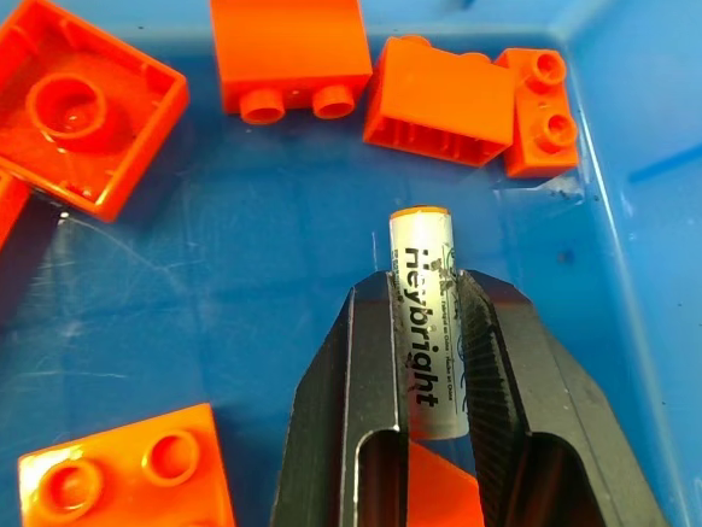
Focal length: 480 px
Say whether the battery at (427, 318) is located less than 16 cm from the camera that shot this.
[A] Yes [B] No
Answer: [A]
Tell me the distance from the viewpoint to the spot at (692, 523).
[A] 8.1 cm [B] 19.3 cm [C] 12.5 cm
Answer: [C]
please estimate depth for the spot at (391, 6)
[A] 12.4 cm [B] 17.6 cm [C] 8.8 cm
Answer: [A]
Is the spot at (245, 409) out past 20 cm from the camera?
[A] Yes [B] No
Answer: [B]
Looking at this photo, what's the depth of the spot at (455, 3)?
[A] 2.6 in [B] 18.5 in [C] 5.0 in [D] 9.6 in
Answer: [C]
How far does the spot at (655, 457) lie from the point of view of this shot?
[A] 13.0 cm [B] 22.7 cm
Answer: [A]
